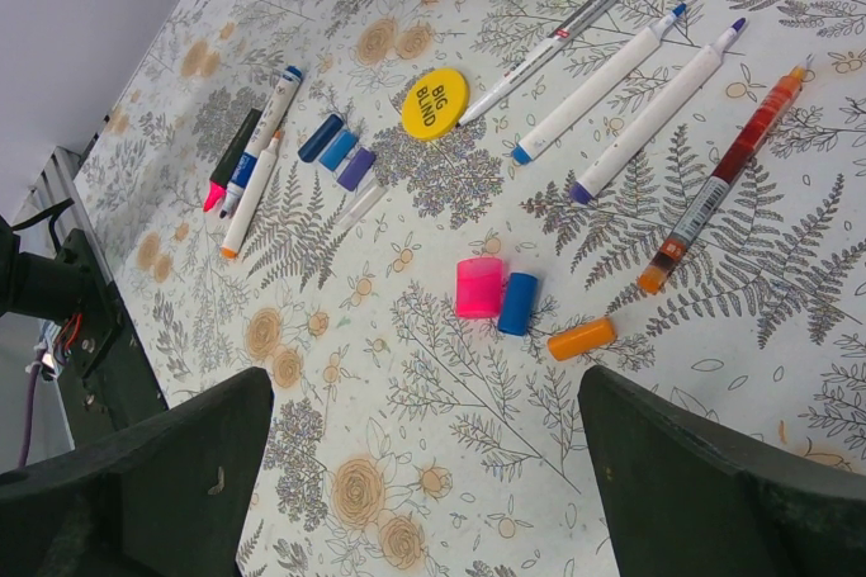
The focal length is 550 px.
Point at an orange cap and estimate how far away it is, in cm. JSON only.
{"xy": [595, 332], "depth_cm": 25.7}
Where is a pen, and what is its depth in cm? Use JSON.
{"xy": [779, 100], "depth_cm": 23.8}
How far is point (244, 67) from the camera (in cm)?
52.1
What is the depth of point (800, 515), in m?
0.061
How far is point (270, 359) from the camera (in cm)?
39.6
